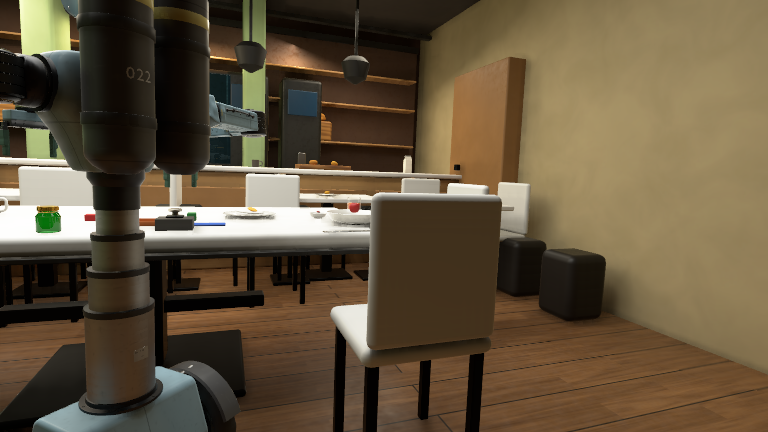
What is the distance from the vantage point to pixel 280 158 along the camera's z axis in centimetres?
527.0

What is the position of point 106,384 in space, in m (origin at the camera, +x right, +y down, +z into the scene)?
(-0.706, 0.428, 1.079)

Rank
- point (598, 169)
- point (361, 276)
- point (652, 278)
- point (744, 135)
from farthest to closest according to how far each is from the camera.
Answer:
point (361, 276) → point (598, 169) → point (652, 278) → point (744, 135)

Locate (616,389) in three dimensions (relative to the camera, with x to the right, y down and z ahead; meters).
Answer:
(1.128, 0.842, 2.059)

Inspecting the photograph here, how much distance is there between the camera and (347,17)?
5.579 m

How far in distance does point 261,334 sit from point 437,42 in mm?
4760

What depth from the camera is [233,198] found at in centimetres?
406.0

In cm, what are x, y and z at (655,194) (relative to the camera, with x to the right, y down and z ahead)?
(184.4, -14.6, 288.3)

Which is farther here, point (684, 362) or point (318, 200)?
point (318, 200)

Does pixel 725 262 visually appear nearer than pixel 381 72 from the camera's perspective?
Yes

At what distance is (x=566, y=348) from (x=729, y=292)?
38.57 inches

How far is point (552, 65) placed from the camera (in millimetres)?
3792

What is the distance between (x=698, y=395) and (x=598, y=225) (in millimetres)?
1522

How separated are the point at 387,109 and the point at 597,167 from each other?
3152mm

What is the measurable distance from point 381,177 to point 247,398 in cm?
305.7

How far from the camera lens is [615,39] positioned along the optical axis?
317.8 cm

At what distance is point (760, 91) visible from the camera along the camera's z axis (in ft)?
7.599

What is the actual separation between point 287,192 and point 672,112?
2778mm

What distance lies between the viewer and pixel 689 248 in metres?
2.671

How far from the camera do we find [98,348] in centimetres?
106.9

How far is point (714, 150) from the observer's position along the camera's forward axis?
8.315 feet

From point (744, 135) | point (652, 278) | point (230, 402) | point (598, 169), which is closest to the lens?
point (230, 402)

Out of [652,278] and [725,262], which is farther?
[652,278]
